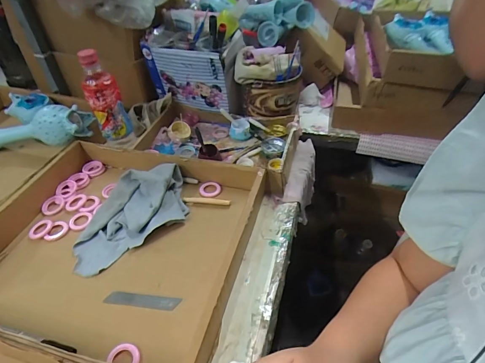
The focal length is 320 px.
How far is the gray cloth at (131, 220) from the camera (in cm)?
51.1
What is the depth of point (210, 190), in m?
0.575
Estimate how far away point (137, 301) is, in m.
0.423
